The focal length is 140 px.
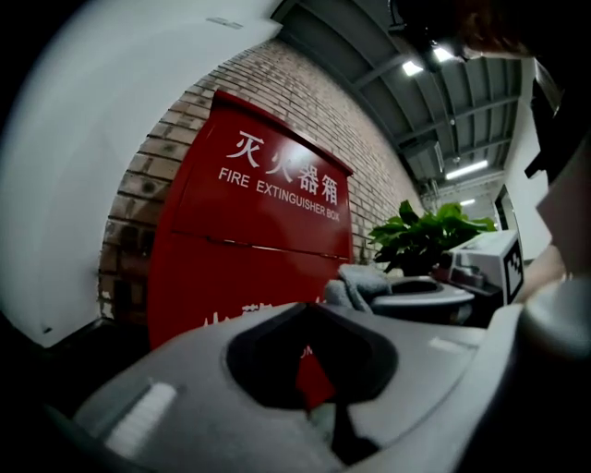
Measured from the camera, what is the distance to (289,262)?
19.7 cm

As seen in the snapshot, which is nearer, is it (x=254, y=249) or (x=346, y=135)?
(x=254, y=249)

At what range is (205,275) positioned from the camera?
0.131 metres

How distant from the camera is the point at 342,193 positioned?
31.4cm

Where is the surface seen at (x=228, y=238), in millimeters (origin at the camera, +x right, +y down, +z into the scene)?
(-84, 4, 152)

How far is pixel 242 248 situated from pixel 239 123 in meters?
0.202

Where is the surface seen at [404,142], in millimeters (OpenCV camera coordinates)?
(1968, -1759, 1994)

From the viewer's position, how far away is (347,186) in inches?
13.33

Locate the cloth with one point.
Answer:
(361, 281)

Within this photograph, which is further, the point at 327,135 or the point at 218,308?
the point at 327,135

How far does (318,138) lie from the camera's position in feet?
2.091

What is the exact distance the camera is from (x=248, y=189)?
17.7 cm

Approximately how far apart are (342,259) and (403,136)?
9.856 ft

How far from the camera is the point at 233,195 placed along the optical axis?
163 millimetres

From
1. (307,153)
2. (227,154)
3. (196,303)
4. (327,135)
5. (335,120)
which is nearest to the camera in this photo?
(196,303)

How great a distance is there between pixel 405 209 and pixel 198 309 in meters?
0.645

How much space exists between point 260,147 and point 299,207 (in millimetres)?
118

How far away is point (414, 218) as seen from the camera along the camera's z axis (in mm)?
456

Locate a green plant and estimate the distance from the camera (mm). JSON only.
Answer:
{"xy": [424, 235], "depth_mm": 385}
